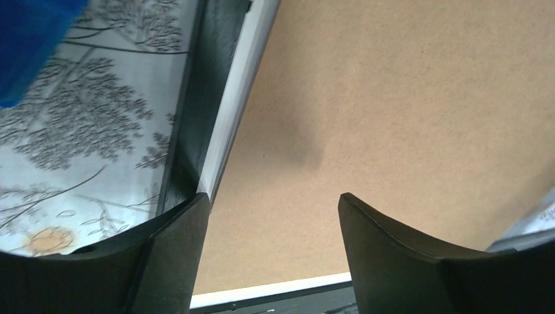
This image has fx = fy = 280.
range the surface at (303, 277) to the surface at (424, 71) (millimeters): 193
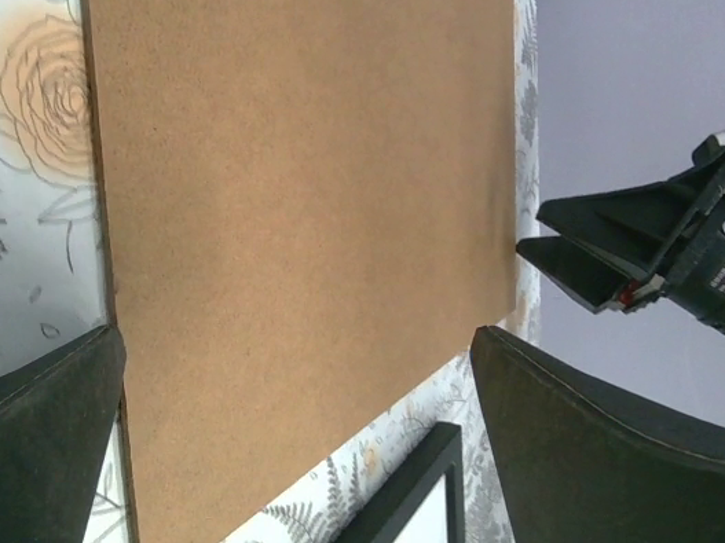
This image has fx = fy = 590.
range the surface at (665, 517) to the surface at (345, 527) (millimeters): 214
